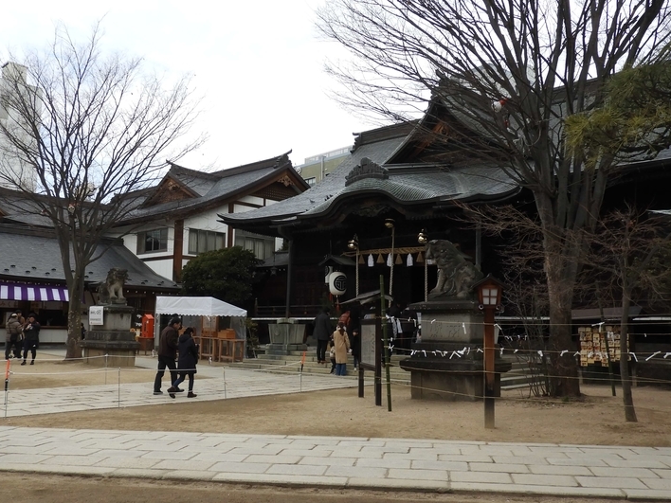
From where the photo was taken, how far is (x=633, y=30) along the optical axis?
10.8 m

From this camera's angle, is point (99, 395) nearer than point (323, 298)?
Yes

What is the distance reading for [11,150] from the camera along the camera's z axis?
63.5 feet

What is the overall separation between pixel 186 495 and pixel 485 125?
860cm

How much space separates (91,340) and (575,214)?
46.9 ft

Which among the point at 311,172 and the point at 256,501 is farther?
the point at 311,172

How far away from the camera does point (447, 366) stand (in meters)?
11.5

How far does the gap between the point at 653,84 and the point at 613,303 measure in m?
10.8

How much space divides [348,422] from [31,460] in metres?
4.29

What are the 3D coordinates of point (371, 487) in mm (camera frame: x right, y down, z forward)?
(321, 2153, 5910)

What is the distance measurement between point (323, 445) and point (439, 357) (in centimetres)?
435

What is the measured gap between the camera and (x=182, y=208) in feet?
102

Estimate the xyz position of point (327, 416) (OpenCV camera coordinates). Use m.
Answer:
(-0.13, 2.56, 10.02)

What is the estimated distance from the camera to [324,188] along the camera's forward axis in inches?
1069

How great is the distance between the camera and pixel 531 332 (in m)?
13.2

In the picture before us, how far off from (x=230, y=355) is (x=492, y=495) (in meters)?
17.1

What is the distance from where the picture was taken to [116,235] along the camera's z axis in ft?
114

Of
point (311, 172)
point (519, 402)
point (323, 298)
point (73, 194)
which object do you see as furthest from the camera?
point (311, 172)

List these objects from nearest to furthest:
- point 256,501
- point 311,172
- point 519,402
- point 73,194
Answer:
point 256,501 → point 519,402 → point 73,194 → point 311,172

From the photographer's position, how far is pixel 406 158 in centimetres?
2495

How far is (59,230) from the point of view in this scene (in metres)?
18.2

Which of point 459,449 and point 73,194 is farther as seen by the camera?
point 73,194

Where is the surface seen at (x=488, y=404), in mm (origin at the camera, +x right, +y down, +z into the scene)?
(2076, 2089, 8862)
